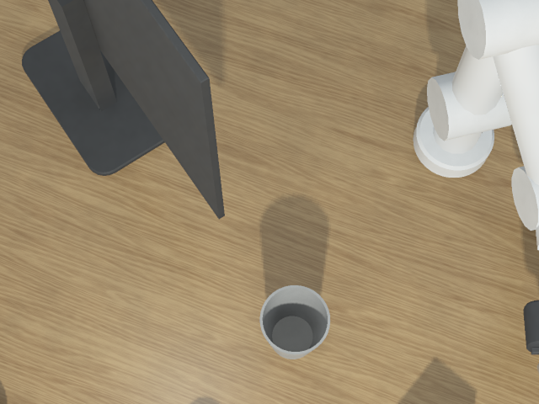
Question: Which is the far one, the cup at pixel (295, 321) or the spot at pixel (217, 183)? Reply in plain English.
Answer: From the camera's viewpoint, the farther of the cup at pixel (295, 321) and the spot at pixel (217, 183) is the cup at pixel (295, 321).

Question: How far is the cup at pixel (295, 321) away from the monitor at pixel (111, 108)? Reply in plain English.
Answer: Taking depth into account, the cup at pixel (295, 321) and the monitor at pixel (111, 108) are 0.38 metres apart.

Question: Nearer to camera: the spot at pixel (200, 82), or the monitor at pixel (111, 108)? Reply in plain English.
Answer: Comparing how far the spot at pixel (200, 82) and the monitor at pixel (111, 108) are from the camera, the nearer is the spot at pixel (200, 82).

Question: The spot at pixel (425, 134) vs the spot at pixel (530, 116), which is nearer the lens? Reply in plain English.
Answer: Of the spot at pixel (425, 134) and the spot at pixel (530, 116), nearest the camera position is the spot at pixel (530, 116).

